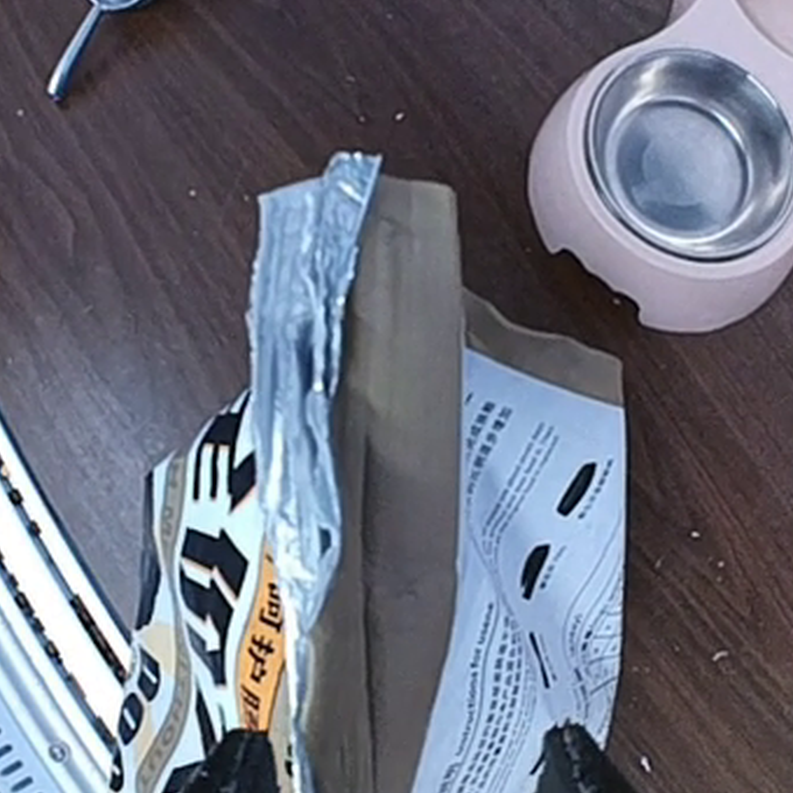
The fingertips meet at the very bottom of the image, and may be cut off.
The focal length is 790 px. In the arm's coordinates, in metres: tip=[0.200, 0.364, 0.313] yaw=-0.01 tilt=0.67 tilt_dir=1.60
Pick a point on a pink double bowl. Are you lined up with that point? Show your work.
Pink double bowl: at (724, 145)
Going straight down, the gripper lands at: (409, 718)
Error right in the picture ≈ 0.176 m
Error up in the picture ≈ 0.236 m
Picture right, in the arm's axes = (cos(yaw), sin(yaw)) = (cos(-0.01), sin(-0.01)) = (1.000, -0.010)
Picture up, in the arm's axes = (-sin(yaw), cos(yaw)) = (0.010, 1.000)
Move = error right × picture right + error up × picture up = 0.176 × (1.000, -0.010) + 0.236 × (0.010, 1.000) = (0.178, 0.234) m
Target = tip + move = (0.200, 0.364) + (0.178, 0.234) = (0.378, 0.598) m
Distance to move = √(0.178² + 0.234²) = 0.294 m
Lined up (within 0.02 m)? 0.294 ≥ 0.02, so no
